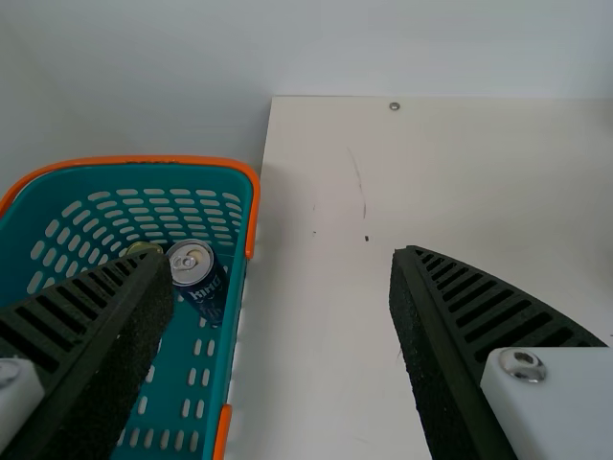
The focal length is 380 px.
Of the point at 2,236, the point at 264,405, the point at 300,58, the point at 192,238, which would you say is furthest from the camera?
the point at 192,238

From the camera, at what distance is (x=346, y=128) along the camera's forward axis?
1.606 feet

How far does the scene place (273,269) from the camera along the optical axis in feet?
1.305

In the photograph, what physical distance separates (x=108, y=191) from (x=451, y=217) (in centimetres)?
41.0

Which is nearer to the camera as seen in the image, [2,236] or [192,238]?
[2,236]

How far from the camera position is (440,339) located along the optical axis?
8.2 cm

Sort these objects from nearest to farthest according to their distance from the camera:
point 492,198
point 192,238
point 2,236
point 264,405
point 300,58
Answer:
point 264,405
point 2,236
point 492,198
point 300,58
point 192,238

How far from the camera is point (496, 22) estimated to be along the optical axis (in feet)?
1.373

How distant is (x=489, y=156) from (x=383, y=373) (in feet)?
0.960

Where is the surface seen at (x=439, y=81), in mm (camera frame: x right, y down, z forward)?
(174, -187, 489)

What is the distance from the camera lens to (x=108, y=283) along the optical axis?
97mm

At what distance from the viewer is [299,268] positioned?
1.302 feet

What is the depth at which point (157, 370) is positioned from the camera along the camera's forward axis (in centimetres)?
48.4

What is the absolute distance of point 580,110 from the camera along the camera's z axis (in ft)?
1.596

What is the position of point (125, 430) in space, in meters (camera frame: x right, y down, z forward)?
(-0.217, 0.248, 0.444)

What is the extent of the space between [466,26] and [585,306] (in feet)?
1.070

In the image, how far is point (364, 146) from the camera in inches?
18.65

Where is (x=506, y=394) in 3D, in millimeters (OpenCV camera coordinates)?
(34, 29, 63)

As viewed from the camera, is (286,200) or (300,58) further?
(300,58)

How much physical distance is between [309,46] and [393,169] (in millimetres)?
182

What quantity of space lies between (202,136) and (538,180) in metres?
0.478

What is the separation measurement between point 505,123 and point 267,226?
0.336 metres

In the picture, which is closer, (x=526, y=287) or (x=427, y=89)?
(x=526, y=287)
